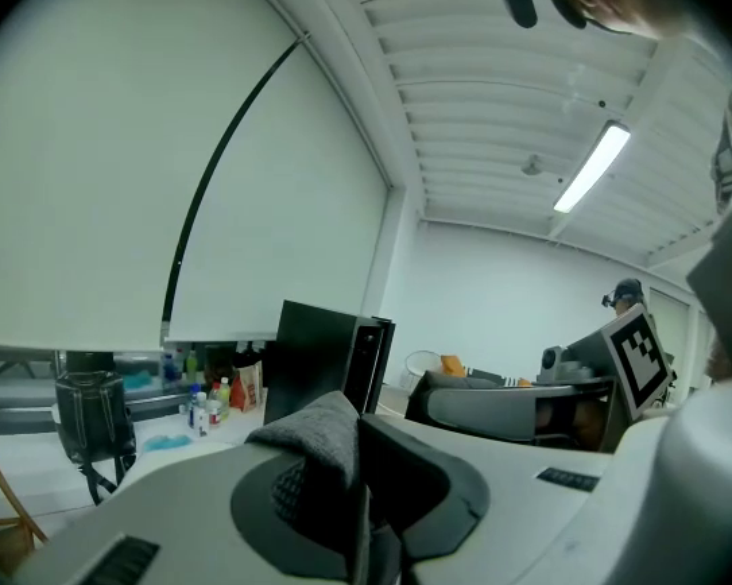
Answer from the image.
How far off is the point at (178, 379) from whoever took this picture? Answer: about 84.0 cm
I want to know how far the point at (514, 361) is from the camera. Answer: about 240.9 cm
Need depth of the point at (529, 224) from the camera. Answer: about 247.2 cm
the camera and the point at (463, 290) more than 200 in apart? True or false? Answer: false
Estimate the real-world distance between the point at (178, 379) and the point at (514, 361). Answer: about 356.8 cm
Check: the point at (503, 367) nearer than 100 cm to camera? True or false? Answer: false
